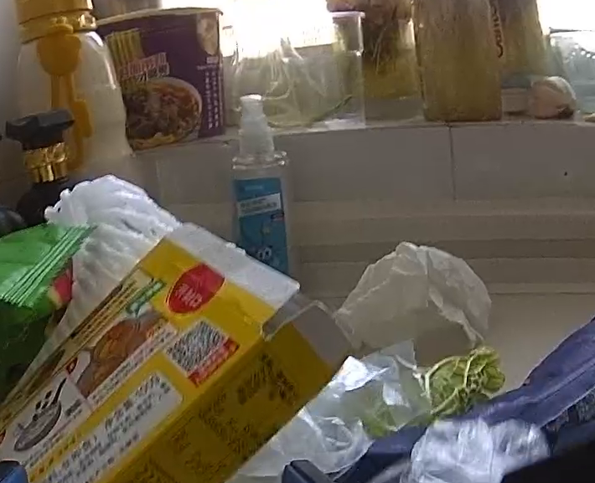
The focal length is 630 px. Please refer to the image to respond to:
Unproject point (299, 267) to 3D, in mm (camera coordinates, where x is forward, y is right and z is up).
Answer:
(450, 2, -19)

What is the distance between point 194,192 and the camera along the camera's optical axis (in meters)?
0.452

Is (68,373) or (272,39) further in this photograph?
(272,39)

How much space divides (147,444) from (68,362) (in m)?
0.055

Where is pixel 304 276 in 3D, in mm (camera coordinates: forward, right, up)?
(449, 5, -25)

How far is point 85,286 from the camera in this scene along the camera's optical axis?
20.2 cm

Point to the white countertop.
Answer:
[577,312]

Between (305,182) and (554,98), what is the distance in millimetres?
208

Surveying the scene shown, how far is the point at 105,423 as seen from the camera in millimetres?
149

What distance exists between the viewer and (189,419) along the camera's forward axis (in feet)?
0.465

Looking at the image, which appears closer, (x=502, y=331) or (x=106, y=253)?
(x=106, y=253)

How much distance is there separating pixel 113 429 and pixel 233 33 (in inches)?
16.20

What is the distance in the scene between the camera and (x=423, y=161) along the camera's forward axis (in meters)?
0.439

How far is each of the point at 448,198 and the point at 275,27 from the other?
0.191 metres

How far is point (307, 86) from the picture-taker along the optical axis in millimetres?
493

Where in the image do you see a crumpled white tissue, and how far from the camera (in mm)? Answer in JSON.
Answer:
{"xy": [418, 295], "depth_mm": 321}

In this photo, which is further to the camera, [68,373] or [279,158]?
[279,158]

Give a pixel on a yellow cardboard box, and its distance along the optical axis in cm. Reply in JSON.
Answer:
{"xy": [150, 396], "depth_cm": 14.9}

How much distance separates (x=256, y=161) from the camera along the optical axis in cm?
41.4

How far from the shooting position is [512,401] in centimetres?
21.8
